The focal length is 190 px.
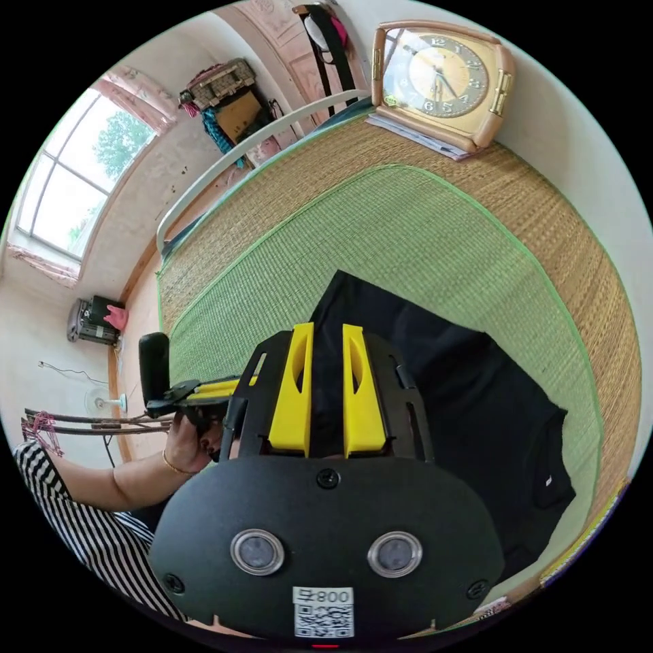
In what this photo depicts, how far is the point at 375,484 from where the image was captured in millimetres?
42

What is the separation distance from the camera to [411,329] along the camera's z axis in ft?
0.703

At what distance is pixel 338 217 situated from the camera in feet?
0.933

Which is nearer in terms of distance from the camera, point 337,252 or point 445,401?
point 445,401

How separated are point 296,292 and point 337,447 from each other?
22.1 cm

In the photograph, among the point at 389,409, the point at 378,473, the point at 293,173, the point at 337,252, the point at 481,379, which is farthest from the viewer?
the point at 293,173

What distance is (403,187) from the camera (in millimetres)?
256

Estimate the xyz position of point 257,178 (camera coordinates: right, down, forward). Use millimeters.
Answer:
(-192, -412, 397)

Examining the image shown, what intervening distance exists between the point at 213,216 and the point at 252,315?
374 millimetres

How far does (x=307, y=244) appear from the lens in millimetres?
292

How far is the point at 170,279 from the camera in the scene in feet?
1.394

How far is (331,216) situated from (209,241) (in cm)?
32.2

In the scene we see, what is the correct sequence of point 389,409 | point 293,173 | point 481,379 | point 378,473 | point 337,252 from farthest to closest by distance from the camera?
1. point 293,173
2. point 337,252
3. point 481,379
4. point 389,409
5. point 378,473

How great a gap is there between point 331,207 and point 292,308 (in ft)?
0.629

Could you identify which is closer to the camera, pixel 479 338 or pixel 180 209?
pixel 479 338

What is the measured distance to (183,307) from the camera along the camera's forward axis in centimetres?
37.4

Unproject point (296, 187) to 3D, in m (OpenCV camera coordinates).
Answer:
(-0.069, -0.307, 0.336)

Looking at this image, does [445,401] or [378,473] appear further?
[445,401]

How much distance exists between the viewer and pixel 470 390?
179 mm

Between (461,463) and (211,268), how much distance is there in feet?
1.825

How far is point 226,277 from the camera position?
1.110ft

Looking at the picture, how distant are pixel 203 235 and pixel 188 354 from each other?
32.0 centimetres

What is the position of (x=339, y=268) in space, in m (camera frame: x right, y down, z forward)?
(0.015, -0.091, 0.265)
